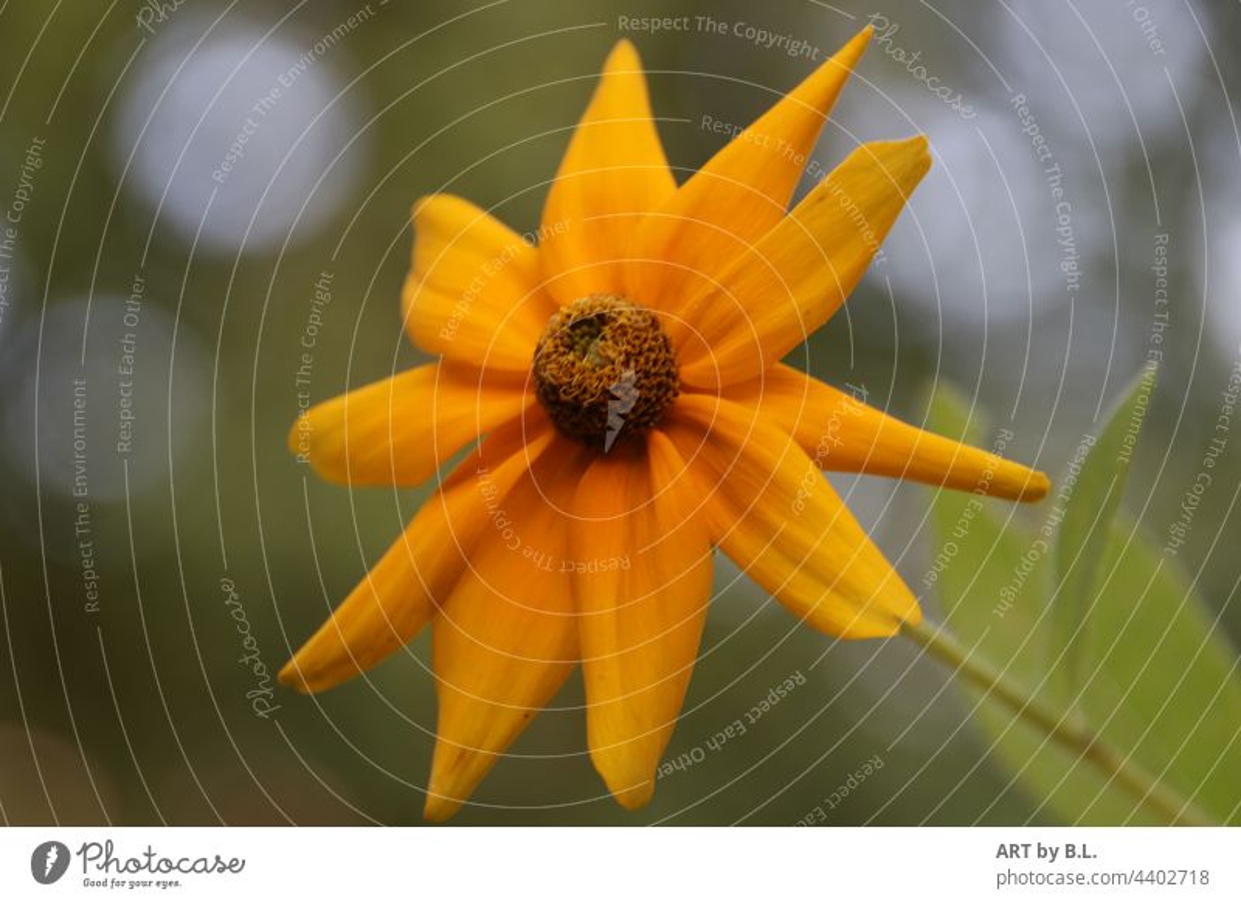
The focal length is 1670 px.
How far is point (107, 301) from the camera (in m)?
0.200
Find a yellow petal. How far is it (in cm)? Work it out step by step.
Position in the image: (506, 630)
Edges: (447, 816), (562, 441)
Span in the image = √((562 - 447)² + (816 - 441)²) = 392 px
True span ≈ 3.9 cm
Distance = focal length × true span / span in the image = 1670 × 3.9 / 392 = 16.6 cm
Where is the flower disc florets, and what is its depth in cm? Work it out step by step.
Position in the image: (605, 370)
Edges: (599, 295), (610, 449)
Span in the image = √((610 - 599)² + (449 - 295)²) = 154 px
True span ≈ 1.5 cm
Distance = focal length × true span / span in the image = 1670 × 1.5 / 154 = 16.3 cm
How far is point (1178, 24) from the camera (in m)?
0.208
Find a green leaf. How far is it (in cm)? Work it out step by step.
Position in the image: (1092, 520)
Edges: (1058, 694), (1142, 371)
Span in the image = √((1142 - 1058)² + (694 - 371)²) = 334 px
True span ≈ 3.3 cm
Distance = focal length × true span / span in the image = 1670 × 3.3 / 334 = 16.5 cm
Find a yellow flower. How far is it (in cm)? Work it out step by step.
Position in the image: (629, 433)
Edges: (430, 812), (864, 36)
Span in the image = √((864 - 430)² + (812 - 36)²) = 889 px
True span ≈ 8.6 cm
Distance = focal length × true span / span in the image = 1670 × 8.6 / 889 = 16.2 cm
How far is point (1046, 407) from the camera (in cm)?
20.4
